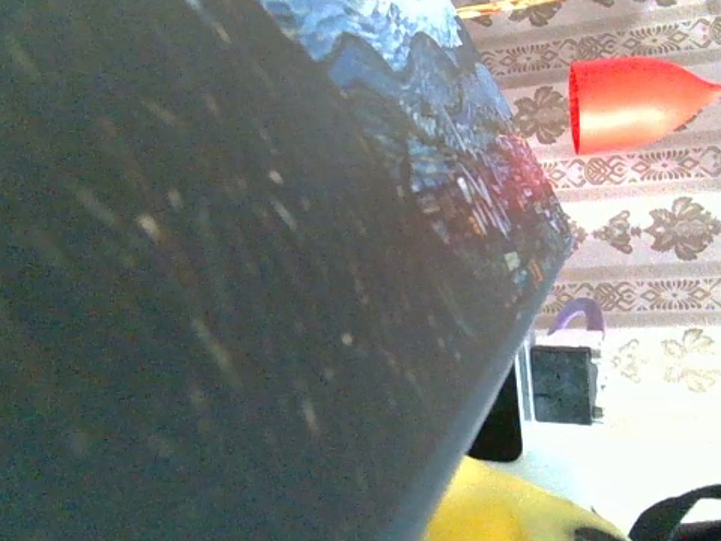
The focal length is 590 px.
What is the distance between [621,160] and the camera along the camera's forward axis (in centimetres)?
65.6

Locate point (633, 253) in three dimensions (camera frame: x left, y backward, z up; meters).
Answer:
(-0.298, -0.650, 0.019)

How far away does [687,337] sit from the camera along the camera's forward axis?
0.633 metres

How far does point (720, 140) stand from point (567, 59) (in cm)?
18.5

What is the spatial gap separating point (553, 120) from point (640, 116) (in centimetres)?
17.6

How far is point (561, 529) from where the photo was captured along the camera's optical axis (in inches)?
2.59

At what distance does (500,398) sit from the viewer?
7.12 inches

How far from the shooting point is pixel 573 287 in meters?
0.665

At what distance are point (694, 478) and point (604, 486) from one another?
8.9 cm

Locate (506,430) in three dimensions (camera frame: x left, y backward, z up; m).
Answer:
(-0.044, -0.180, -0.048)

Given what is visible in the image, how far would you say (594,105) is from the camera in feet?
1.673

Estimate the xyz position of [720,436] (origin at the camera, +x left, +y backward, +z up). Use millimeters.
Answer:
(-372, -623, -172)

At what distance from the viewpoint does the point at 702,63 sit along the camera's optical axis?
0.637 m

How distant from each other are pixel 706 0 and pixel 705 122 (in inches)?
5.30

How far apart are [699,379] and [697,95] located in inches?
11.84

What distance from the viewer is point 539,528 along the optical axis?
70mm

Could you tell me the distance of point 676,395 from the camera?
63.4 centimetres

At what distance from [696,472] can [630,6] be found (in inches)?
20.14
